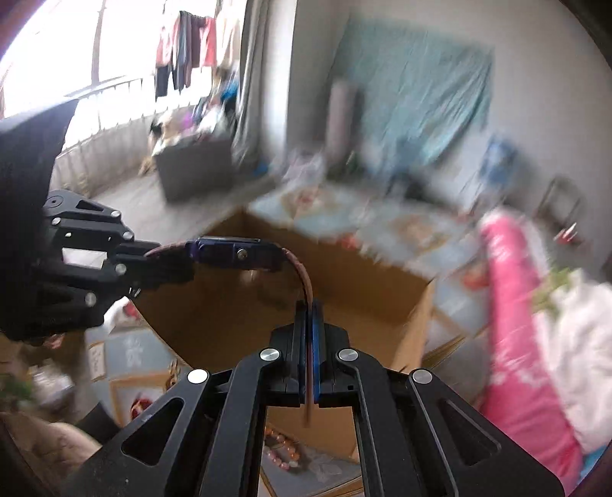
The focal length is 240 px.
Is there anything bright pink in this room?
Yes, there is.
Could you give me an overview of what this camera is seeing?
A black gripper reaches toward an open cardboard box in a lived-in room. Clothes hang near a bright opening with a railing at the back left, and a teal cloth hangs against the far wall. A long pink cushion-like item and some white fabric are on the right.
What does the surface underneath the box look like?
It is a pale blue-grey surface with a pattern of squares and reddish, flower-like motifs.
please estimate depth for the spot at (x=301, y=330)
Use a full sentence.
From the lens, the spot at (x=301, y=330) is about 0.096 metres away.
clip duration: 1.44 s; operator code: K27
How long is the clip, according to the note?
1.44 s
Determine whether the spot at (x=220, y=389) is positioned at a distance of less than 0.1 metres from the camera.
Yep.
